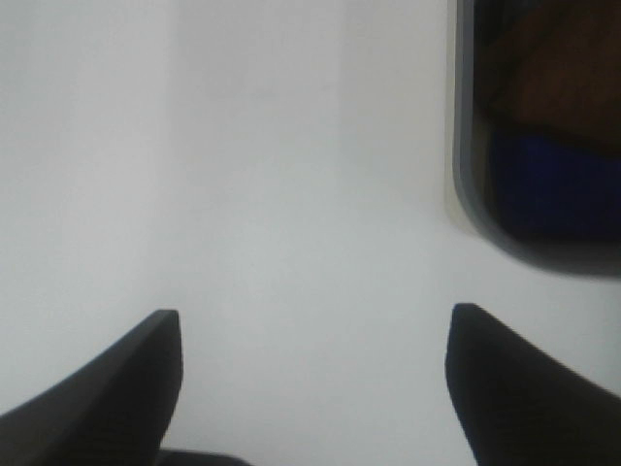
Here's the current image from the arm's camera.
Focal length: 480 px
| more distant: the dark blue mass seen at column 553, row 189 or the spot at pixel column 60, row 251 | spot at pixel column 60, row 251 |
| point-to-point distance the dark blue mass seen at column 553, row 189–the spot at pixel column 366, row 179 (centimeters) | 14.4 |
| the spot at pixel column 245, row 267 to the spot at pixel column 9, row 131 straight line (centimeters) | 27.3 |
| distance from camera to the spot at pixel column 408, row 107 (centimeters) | 41.5 |
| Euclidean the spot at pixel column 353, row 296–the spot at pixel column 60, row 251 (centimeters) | 27.6 |
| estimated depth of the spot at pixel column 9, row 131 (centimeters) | 47.8 |
